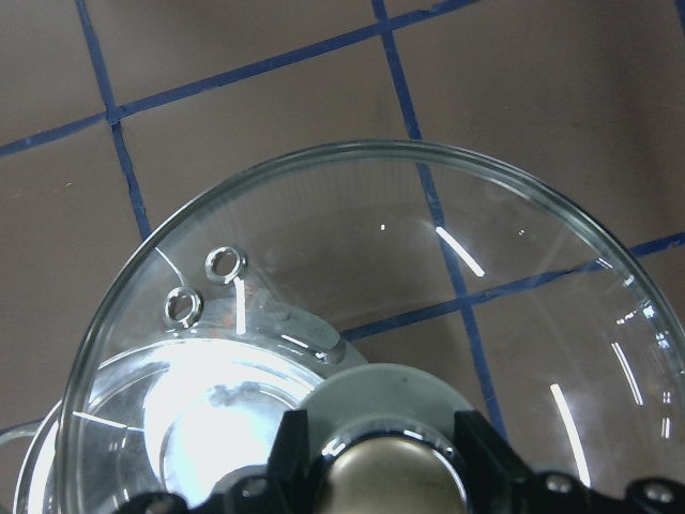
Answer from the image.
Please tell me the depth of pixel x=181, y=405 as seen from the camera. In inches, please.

About 8.7 in.

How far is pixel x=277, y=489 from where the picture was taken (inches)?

Approximately 4.2 in.

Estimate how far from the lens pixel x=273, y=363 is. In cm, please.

Somewhere near 22.9 cm.

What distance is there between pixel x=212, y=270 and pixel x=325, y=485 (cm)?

Looks like 12.4 cm.

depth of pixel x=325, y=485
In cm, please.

Approximately 12.5 cm.

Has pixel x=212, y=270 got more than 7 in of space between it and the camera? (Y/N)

Y

